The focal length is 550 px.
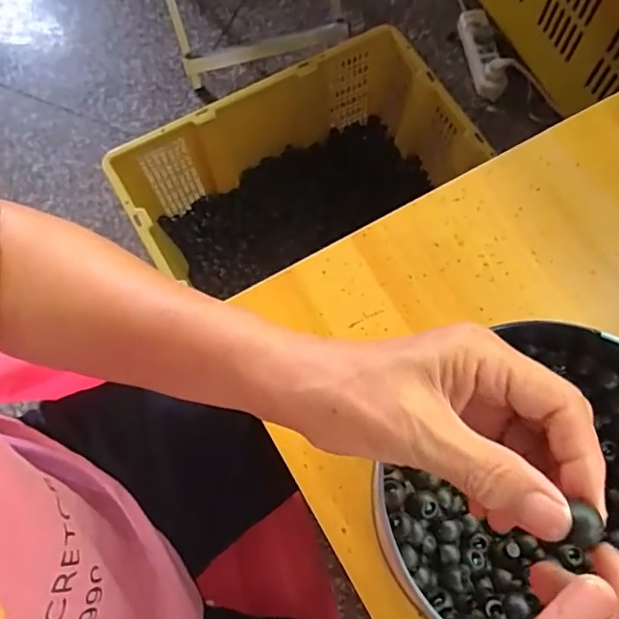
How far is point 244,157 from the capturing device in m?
0.90

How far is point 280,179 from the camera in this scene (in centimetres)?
92.1

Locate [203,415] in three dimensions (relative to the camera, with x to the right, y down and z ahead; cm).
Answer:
(-8.8, 8.9, 46.4)

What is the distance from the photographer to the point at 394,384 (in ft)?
0.70

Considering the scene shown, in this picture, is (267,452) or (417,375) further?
(267,452)

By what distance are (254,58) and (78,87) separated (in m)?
0.35

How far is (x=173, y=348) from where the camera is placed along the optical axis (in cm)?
27.5

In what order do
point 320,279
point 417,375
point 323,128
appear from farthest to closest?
point 323,128 > point 320,279 > point 417,375

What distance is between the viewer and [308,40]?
3.444ft

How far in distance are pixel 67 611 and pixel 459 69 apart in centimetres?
111.7

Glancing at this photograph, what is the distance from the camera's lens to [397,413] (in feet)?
0.68

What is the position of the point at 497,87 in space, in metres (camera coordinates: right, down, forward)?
(0.361, -0.422, 1.058)

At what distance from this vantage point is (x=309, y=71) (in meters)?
0.81

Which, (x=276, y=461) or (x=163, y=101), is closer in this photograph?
(x=276, y=461)

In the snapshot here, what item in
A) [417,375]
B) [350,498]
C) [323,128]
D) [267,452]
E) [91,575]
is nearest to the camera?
[417,375]

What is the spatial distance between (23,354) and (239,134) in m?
0.60

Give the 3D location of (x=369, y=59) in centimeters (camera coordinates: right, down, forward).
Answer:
(9.4, -38.1, 85.8)

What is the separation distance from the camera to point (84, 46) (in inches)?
44.83

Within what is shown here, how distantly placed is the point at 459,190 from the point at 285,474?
0.943ft

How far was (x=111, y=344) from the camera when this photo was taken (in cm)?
29.9

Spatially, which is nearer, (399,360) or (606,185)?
(399,360)

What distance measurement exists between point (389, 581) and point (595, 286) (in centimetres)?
24.9

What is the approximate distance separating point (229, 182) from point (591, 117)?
0.61 meters
